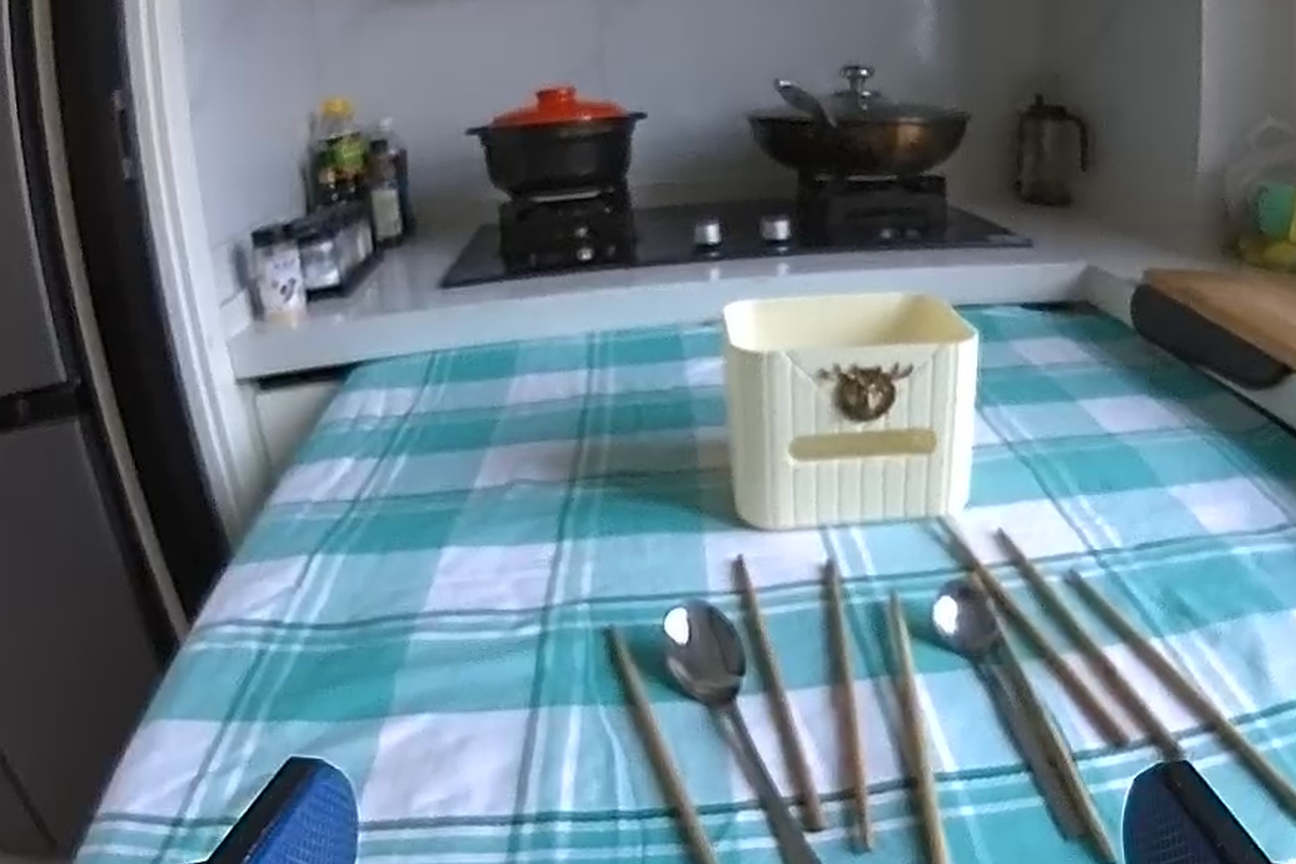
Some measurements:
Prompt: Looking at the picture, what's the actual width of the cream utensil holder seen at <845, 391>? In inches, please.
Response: Maybe 6.3 inches.

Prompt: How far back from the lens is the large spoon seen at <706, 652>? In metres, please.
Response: Somewhere near 0.470 metres.

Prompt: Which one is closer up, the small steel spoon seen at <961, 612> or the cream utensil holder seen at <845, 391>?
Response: It looks like the small steel spoon is nearer.

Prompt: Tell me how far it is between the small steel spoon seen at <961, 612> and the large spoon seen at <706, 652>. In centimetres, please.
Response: Just about 14.1 centimetres.

